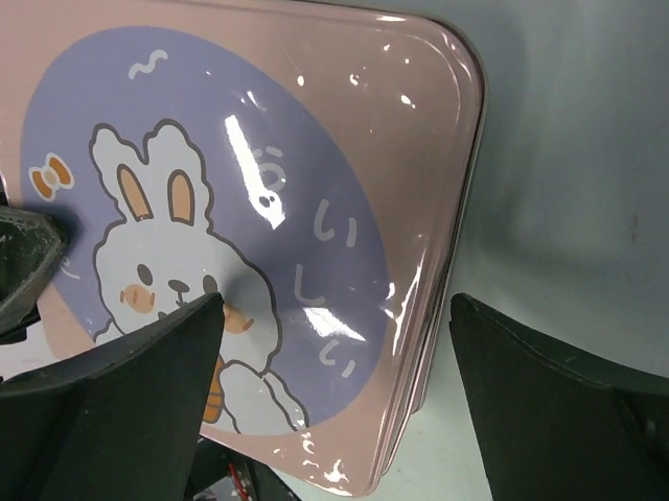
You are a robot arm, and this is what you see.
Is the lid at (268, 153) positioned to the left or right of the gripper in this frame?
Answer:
Should be left.
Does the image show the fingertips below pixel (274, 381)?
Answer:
No.
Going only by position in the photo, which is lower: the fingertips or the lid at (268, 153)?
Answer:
In the photo, the fingertips appear lower than the lid at (268, 153).
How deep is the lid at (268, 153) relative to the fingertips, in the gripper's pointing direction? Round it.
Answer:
I'd say 2 centimetres.
